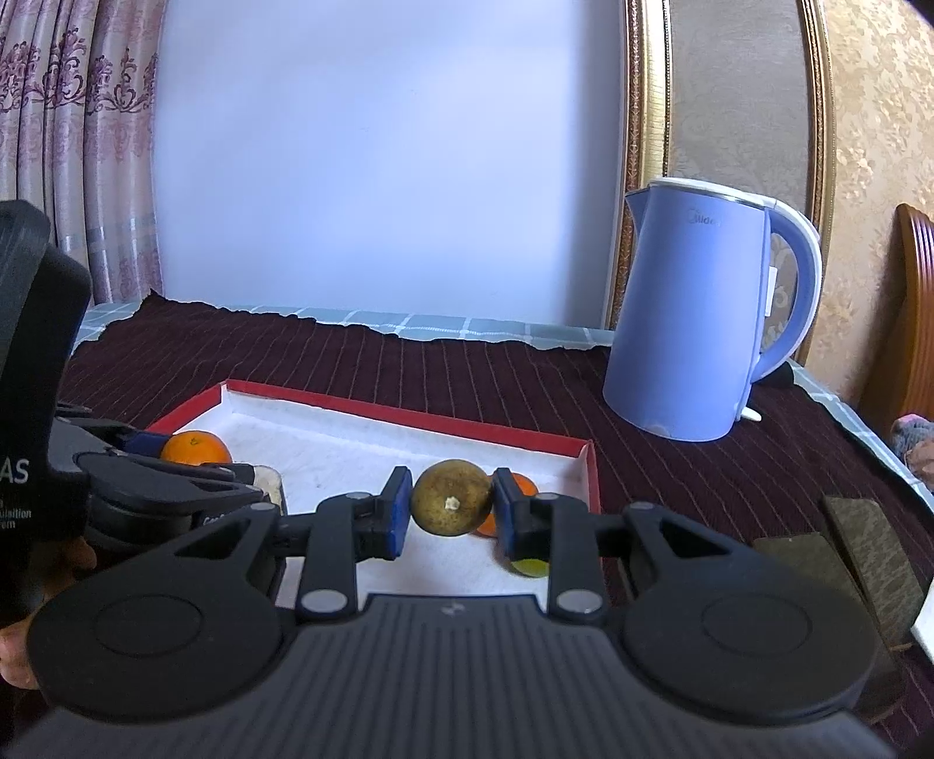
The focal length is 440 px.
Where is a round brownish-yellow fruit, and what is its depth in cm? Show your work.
Pixel: (452, 496)
Edge pixels: (451, 459), (451, 536)
Apparent size = 536 − 459 = 77 px
True size ≈ 2.4 cm
Distance = focal length × true size / apparent size = 440 × 2.4 / 77 = 13.7 cm
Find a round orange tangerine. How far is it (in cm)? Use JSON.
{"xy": [192, 446], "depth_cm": 20.0}
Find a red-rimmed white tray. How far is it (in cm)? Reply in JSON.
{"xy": [328, 446], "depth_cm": 33.5}
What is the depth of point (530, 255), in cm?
82.2
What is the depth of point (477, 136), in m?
0.753
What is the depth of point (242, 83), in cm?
79.6
